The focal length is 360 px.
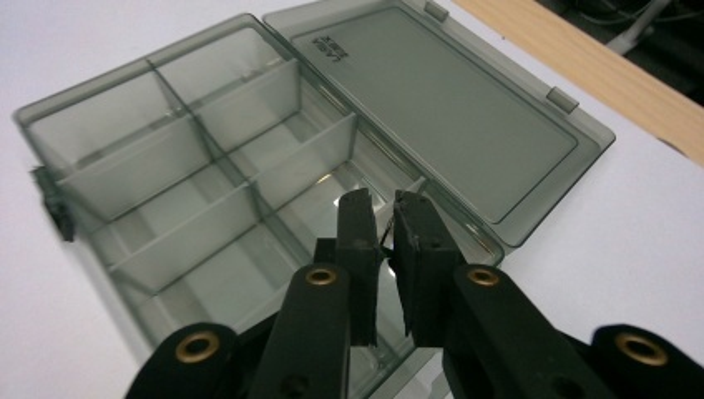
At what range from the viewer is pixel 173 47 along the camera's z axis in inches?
7.67

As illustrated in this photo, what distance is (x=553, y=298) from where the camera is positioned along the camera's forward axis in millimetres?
188

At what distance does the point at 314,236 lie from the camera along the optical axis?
0.626ft

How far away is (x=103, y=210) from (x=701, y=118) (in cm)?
42.1

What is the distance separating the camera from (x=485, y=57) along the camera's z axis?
260mm

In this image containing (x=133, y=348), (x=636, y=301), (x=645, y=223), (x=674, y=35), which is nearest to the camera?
(x=133, y=348)

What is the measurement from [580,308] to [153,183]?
0.231 m

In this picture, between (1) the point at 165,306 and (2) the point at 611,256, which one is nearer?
(1) the point at 165,306

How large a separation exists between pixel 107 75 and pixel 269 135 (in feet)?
0.286

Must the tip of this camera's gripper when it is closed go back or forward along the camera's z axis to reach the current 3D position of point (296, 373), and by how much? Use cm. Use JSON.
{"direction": "back", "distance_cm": 6.5}

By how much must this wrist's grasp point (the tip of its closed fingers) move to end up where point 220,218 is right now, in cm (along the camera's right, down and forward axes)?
(-6.8, 0.0, 4.9)

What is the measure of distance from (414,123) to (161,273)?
6.46 inches

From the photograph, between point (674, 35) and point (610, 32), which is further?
point (610, 32)

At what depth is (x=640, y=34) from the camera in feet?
3.736

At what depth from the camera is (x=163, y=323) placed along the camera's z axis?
167 millimetres

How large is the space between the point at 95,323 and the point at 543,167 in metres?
0.255

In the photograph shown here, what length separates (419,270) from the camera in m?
0.075

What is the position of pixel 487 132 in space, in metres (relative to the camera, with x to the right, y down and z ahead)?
(0.088, -0.044, 0.231)

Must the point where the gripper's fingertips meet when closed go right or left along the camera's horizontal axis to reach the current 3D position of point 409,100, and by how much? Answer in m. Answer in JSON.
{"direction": "right", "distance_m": 0.030}

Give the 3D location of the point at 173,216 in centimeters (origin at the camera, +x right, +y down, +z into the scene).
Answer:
(-9.4, 0.9, 19.1)

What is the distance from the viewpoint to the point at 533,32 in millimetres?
316

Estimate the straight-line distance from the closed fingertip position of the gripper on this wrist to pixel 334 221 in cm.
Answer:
8.5

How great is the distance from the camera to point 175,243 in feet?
0.501

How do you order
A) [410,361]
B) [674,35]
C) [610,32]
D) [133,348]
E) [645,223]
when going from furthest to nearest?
[610,32]
[674,35]
[645,223]
[133,348]
[410,361]

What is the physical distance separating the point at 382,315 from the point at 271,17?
21.8 cm

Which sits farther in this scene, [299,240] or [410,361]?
[299,240]

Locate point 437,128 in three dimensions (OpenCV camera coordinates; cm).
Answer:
(5.5, -4.5, 22.9)
